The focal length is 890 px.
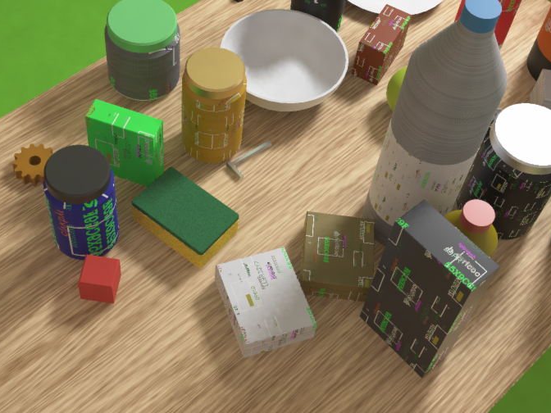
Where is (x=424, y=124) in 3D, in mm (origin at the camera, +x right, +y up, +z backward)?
(132, 73, -790)

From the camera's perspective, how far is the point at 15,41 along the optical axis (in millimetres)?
2133

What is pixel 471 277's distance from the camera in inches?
28.88

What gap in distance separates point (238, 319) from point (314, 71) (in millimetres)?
365

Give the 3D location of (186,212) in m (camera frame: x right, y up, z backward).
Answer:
(-0.092, -0.006, -0.915)

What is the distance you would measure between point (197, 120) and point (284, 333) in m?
0.246

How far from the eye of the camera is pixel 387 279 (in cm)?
82.0

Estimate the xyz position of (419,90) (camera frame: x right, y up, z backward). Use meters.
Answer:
(0.124, 0.100, -0.770)

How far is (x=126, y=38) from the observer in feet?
3.154

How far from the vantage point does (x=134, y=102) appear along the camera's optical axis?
3.396 ft

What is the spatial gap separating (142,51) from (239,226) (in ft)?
0.721

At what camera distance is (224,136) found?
3.130ft

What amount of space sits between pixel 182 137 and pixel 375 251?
0.812 feet

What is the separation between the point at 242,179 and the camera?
986 millimetres

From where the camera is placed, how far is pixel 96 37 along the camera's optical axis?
2165 millimetres

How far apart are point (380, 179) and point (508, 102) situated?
28.1 centimetres

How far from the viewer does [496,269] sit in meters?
0.741
